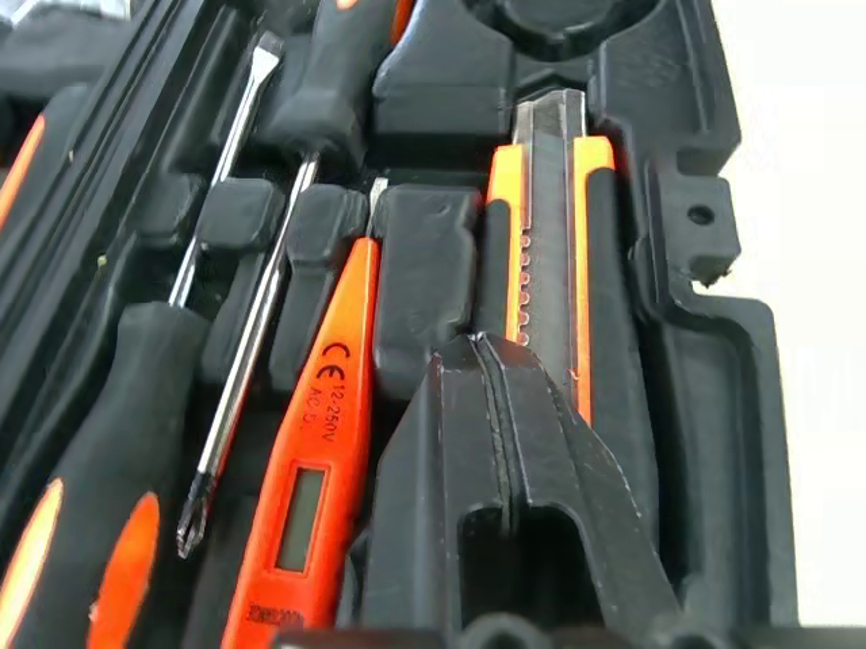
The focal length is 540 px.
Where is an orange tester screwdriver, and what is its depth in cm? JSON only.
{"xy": [299, 541], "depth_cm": 9.6}
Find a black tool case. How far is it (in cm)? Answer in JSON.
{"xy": [95, 237], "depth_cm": 12.3}
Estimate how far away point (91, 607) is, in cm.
9.2
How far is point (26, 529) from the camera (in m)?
0.099
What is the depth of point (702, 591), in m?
0.082
